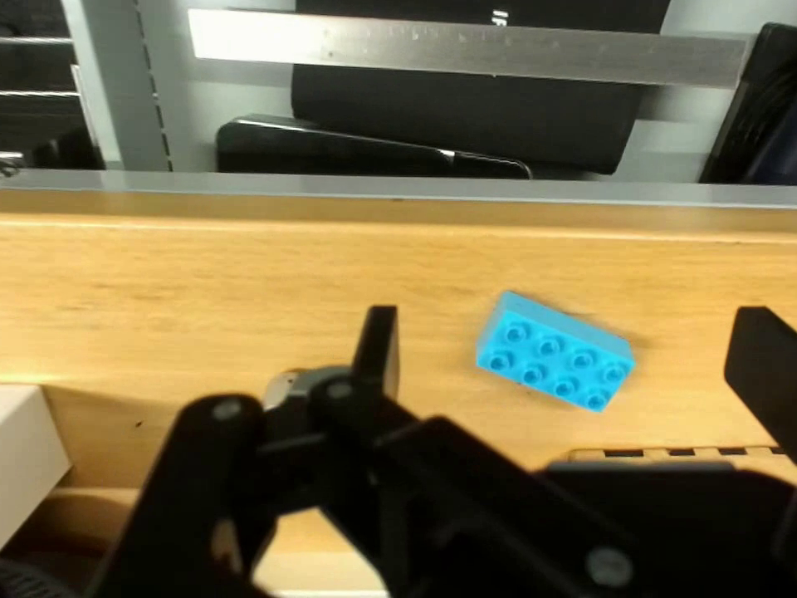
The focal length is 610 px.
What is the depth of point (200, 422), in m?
0.102
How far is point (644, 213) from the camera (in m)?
0.285
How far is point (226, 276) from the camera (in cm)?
28.4
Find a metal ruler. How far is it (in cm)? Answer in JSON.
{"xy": [462, 47], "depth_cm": 33.8}
